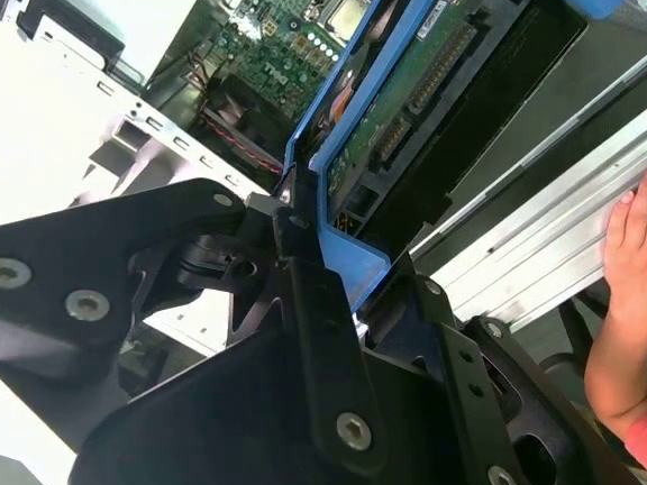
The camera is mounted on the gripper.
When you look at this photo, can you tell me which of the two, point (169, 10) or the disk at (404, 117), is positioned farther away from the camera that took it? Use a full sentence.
Of point (169, 10) and the disk at (404, 117), the one farther from the camera is point (169, 10).
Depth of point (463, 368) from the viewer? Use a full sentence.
Seen from the camera, point (463, 368) lies at a depth of 0.094 m.
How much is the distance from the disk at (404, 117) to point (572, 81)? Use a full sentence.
The distance from the disk at (404, 117) to point (572, 81) is 0.303 m.
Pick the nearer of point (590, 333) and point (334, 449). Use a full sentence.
From the camera's viewpoint, the closer of point (590, 333) and point (334, 449) is point (334, 449).
